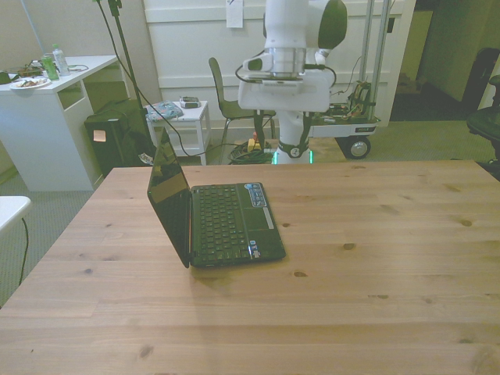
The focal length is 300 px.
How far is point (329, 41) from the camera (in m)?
0.655
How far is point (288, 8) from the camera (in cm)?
56.0
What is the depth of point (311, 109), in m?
0.645
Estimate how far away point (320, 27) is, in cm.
63.6
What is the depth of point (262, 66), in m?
0.617
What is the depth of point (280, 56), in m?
0.594
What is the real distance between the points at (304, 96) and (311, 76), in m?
0.042
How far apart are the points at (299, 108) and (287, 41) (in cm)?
13.2
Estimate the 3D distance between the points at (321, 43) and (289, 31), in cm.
11.9
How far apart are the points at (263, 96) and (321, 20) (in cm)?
19.2
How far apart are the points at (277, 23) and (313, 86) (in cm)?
13.8
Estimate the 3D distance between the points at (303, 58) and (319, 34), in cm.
8.9
